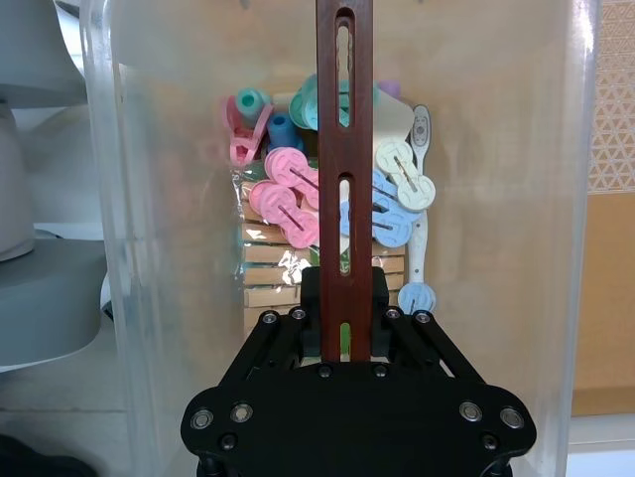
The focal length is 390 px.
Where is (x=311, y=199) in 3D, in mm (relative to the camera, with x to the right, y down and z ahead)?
(-3, -26, 255)

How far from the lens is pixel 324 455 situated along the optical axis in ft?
0.32

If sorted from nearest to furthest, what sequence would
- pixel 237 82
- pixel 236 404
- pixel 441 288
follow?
pixel 236 404
pixel 237 82
pixel 441 288

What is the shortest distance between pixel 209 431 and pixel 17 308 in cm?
23.3

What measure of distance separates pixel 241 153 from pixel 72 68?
0.15 meters

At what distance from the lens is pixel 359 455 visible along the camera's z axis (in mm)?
97

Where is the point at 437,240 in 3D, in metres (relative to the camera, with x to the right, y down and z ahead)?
(0.102, 0.002, 0.326)

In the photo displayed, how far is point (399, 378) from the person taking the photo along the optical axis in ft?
0.39

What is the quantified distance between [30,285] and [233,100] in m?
0.19

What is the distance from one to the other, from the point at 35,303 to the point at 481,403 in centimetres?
29.0

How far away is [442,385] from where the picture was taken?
116 mm

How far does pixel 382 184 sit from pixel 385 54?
85 millimetres

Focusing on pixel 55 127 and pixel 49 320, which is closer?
pixel 49 320

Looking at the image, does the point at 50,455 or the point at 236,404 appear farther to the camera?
the point at 50,455

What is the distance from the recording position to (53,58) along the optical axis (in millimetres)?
266

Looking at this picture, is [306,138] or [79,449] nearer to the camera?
[306,138]

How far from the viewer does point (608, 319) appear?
353mm

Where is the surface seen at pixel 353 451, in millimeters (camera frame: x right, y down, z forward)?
(10, 54, 98)

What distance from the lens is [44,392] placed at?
90.8 cm

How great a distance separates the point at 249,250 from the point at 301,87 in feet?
0.37

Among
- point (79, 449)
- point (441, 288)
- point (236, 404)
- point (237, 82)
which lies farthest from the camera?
point (79, 449)

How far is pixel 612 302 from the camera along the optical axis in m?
0.35

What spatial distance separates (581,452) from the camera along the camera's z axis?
35.5 centimetres
